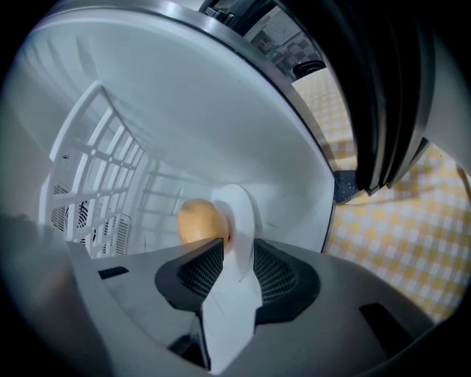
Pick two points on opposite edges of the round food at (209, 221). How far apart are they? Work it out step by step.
Physical span ≈ 5.4 cm
Endpoints: (177, 221), (227, 221)
Span in the image = 227 - 177 = 50 px
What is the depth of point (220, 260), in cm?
8.2
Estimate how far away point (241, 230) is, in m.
0.132
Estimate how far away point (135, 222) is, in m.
0.151
